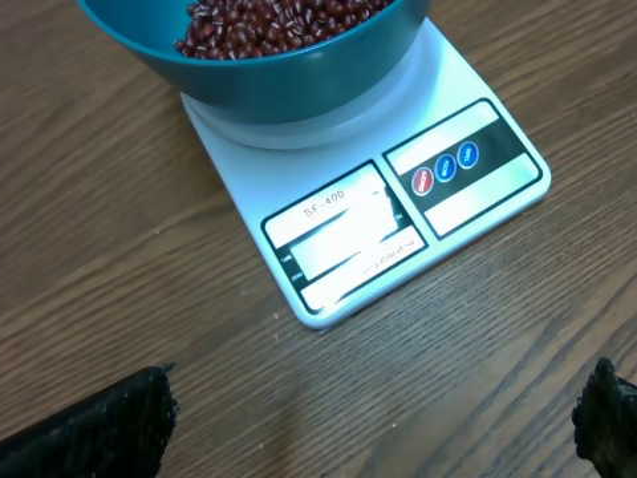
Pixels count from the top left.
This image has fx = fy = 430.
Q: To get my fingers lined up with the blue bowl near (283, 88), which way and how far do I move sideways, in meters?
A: left 0.039 m
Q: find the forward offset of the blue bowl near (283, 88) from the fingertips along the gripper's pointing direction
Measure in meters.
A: 0.110 m
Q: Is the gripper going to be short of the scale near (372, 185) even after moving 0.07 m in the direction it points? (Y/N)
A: Y
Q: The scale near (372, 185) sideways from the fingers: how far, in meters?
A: left 0.005 m
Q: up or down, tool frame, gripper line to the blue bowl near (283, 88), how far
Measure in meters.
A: up 0.051 m
